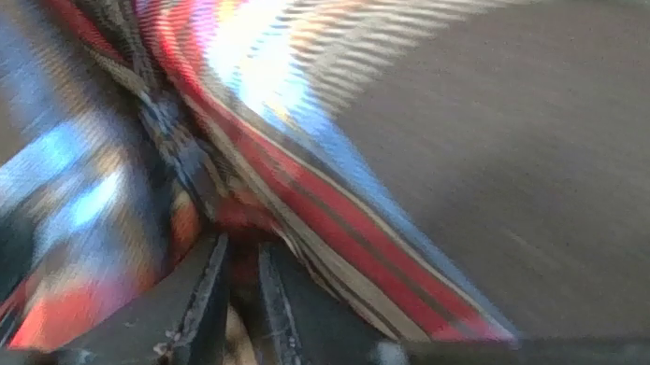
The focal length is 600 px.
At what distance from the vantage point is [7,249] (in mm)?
106

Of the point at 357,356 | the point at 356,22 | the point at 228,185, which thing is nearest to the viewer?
the point at 357,356

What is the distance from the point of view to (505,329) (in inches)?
3.81

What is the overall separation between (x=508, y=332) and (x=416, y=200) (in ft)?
0.080

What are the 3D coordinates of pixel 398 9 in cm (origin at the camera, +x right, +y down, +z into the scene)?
(1.2, -2.8, 10.0)

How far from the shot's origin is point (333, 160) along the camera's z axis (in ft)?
0.348

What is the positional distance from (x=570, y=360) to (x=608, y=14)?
0.065m

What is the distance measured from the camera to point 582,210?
88 mm

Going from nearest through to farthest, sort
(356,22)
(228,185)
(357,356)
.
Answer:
(357,356) → (356,22) → (228,185)

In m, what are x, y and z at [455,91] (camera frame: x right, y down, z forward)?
(0.019, -0.014, 0.095)

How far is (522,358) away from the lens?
0.036 meters

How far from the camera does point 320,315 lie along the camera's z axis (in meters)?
0.092

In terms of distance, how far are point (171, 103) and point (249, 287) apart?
0.147 feet

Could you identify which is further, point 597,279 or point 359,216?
point 359,216

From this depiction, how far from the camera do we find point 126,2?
13.3 centimetres

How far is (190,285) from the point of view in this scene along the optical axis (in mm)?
105

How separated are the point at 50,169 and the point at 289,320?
0.059 meters

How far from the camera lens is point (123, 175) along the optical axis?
120mm

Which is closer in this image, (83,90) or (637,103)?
(637,103)

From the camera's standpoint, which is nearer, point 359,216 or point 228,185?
point 359,216

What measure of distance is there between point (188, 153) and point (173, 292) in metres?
0.041

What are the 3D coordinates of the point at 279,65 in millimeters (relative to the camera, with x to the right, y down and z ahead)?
(-8, -21, 106)
